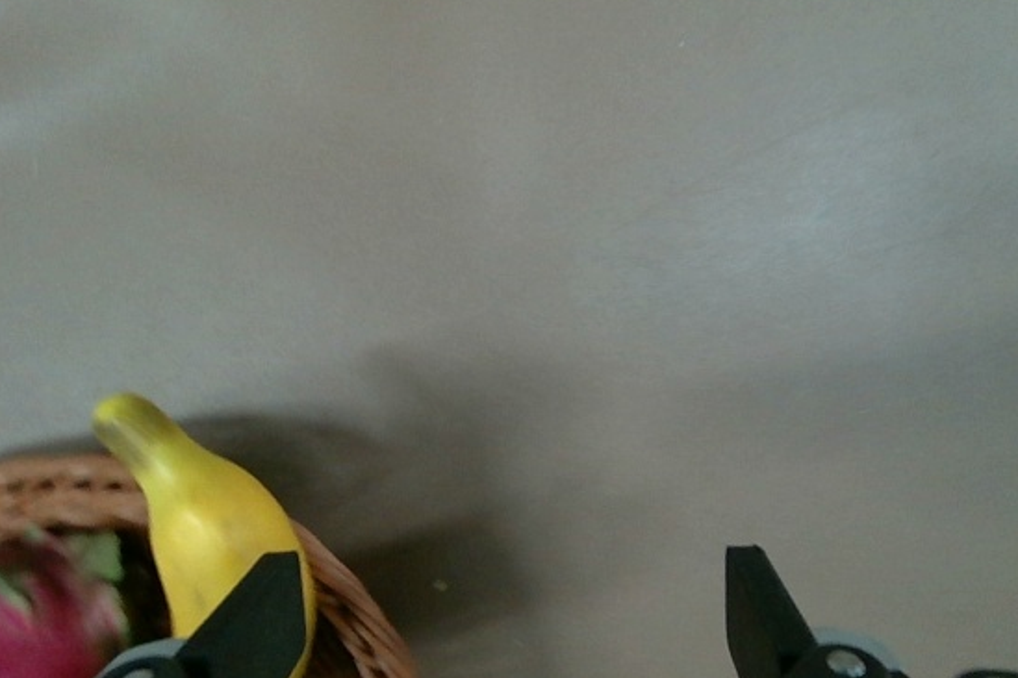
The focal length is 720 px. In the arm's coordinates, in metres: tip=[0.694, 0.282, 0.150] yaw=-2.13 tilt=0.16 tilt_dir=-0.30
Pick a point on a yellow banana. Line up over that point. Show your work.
Yellow banana: pixel (214, 519)
Going straight down, the gripper lands at: (549, 452)
Error right in the picture ≈ -0.089 m
Error up in the picture ≈ 0.000 m
Picture right, in the arm's axes = (cos(yaw), sin(yaw)) = (cos(-2.13), sin(-2.13)) = (-0.531, -0.848)
Picture up, in the arm's axes = (-sin(yaw), cos(yaw)) = (0.848, -0.531)
Move = error right × picture right + error up × picture up = -0.089 × (-0.531, -0.848) + 0.000 × (0.848, -0.531) = (0.047, 0.075) m
Target = tip + move = (0.694, 0.282) + (0.047, 0.075) = (0.741, 0.357) m
Length of the move = √(0.047² + 0.075²) = 0.089 m
Already lined up (within 0.02 m)? 0.089 ≥ 0.02, so no
